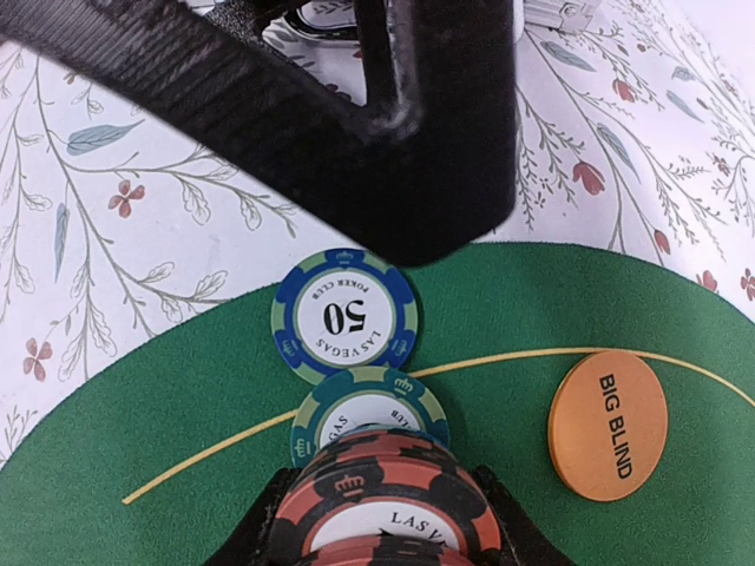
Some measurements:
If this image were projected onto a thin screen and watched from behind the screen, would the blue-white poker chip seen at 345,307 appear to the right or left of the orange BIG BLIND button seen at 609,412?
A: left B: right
B
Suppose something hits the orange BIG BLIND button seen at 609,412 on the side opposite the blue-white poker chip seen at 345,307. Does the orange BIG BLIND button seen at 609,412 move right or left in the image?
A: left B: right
A
